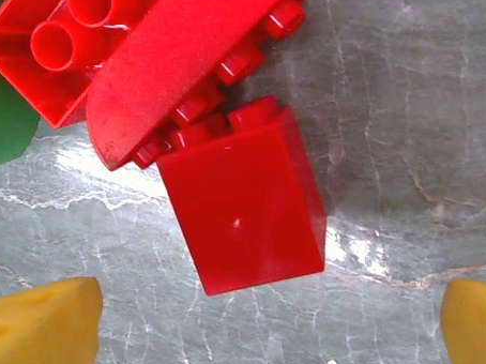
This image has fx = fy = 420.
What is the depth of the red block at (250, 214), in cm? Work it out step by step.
True size ≈ 4.4 cm
Edges: (217, 114), (272, 281)
Size in pixels = sqrt((272 - 217)^2 + (281 - 114)^2) = 176 px
Distance = focal length * true size / size in pixels = 420 * 4.4 / 176 = 10.5 cm
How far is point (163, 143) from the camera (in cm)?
10.5
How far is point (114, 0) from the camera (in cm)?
10.0
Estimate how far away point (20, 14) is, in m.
0.110
